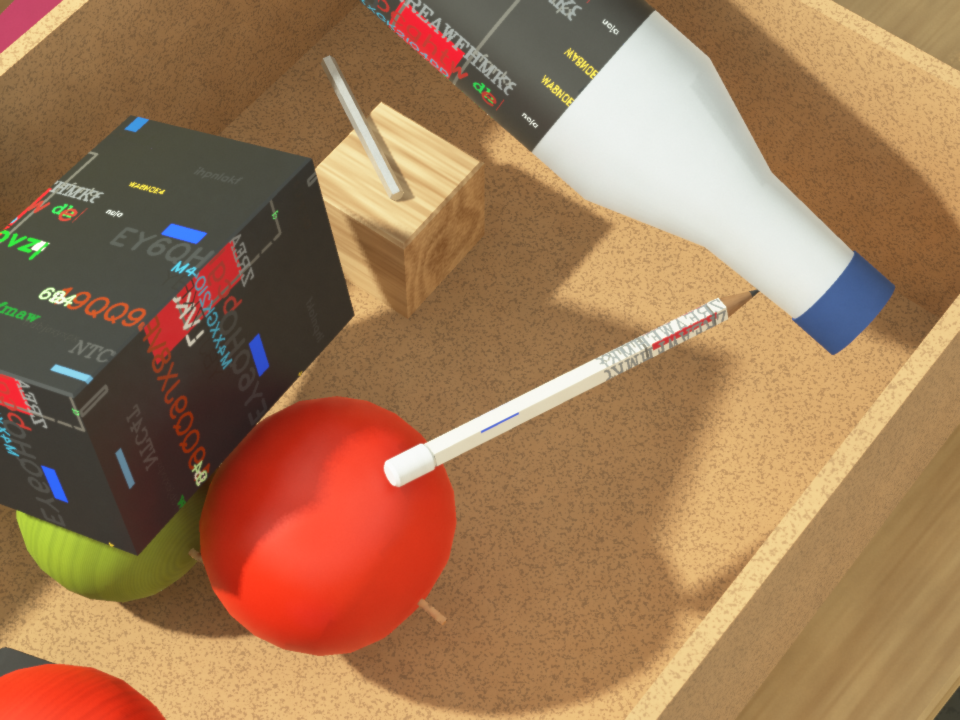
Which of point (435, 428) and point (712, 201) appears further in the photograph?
point (435, 428)

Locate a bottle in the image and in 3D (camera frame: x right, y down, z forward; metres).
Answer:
[645,139], at (0.051, -0.068, 0.620)

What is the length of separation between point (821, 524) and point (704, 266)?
18.7cm

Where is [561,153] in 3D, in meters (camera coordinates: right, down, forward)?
(0.026, -0.065, 0.632)

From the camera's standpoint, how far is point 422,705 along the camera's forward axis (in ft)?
2.169

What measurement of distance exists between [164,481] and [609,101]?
177 mm

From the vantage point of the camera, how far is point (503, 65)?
0.623 m

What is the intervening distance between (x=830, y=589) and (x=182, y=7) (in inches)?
11.94

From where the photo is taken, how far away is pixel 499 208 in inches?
30.16

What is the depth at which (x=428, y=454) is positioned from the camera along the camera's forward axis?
60.4 cm

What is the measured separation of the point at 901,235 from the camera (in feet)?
2.362

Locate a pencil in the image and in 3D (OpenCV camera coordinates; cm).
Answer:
(560,389), at (2.5, 0.9, 62.2)

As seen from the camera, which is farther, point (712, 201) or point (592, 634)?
point (592, 634)

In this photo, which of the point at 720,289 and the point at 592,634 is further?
the point at 720,289

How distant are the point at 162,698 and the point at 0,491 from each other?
96mm

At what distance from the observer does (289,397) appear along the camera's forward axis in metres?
0.723

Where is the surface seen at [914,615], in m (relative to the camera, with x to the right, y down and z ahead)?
(0.147, 0.086, 0.681)

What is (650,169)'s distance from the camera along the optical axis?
625 millimetres

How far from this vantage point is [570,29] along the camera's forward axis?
2.026ft
